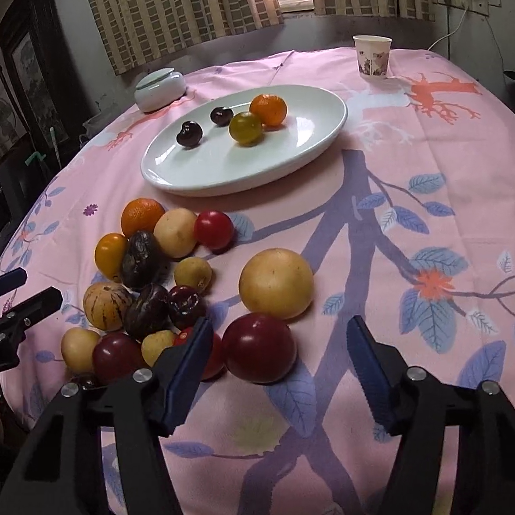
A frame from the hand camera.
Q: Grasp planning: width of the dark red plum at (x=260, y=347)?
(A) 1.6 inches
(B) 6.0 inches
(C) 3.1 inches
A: A
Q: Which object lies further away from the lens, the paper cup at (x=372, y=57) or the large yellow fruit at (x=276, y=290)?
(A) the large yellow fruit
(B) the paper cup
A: B
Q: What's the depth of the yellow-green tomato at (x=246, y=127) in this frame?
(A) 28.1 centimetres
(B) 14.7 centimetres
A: A
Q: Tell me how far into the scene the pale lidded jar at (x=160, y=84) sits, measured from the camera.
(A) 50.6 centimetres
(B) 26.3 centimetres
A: A
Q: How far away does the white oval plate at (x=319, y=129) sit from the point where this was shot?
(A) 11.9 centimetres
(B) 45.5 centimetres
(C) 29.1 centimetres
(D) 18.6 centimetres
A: C
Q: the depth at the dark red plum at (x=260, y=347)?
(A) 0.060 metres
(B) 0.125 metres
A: B
